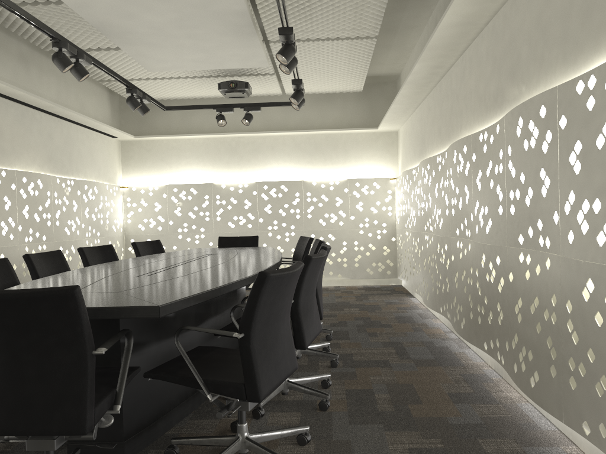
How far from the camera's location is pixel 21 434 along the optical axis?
155 centimetres

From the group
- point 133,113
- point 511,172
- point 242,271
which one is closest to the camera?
point 511,172

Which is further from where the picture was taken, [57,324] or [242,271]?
[242,271]

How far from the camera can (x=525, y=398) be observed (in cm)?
261

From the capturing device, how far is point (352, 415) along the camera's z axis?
2.44 meters

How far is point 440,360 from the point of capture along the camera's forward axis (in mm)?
3313

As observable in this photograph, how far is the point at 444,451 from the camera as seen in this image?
206 cm

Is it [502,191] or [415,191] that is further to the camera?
[415,191]

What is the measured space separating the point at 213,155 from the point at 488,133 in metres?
4.67

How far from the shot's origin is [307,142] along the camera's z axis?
695 cm

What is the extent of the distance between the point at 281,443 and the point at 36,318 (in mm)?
1134

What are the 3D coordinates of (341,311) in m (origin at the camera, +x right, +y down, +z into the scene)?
(0.37, 0.83, 5.10)

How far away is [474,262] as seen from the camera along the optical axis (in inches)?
125

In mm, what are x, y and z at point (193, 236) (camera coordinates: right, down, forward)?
(-1447, 121, 6919)

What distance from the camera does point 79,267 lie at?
223 inches

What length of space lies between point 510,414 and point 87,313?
1.90 m

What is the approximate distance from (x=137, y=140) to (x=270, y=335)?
5.79 metres

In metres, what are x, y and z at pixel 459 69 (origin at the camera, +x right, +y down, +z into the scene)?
(1.10, -1.11, 3.70)

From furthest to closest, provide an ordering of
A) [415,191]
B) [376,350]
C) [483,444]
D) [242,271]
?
[415,191] > [376,350] > [242,271] > [483,444]

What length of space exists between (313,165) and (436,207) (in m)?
2.94

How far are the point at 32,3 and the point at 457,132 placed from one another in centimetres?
318

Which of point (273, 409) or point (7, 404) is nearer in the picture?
point (7, 404)

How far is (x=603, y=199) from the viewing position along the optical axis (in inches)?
66.0
